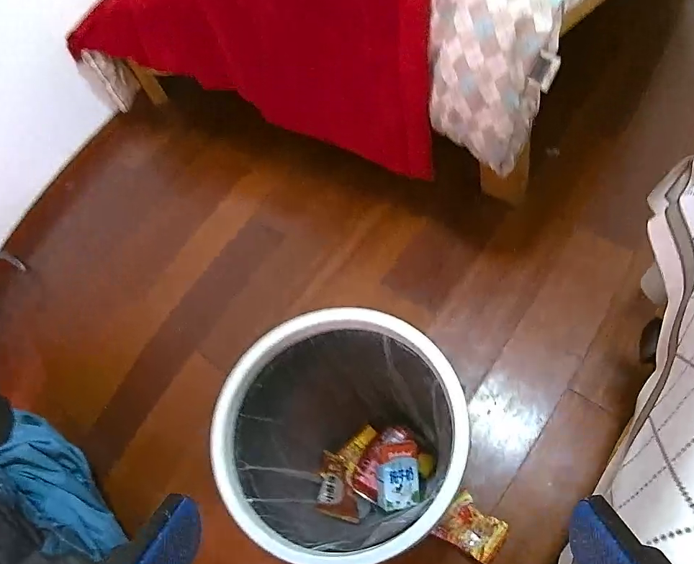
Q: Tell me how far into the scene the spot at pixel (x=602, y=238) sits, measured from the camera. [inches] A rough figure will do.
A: 28 in
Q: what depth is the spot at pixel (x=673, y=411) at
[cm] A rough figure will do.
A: 24 cm
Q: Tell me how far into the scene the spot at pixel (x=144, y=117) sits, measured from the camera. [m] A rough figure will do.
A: 1.49 m
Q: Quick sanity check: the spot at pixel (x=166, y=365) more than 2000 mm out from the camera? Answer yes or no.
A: No
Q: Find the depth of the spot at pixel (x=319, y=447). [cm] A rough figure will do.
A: 58 cm
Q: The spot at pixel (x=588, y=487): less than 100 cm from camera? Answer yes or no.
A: Yes
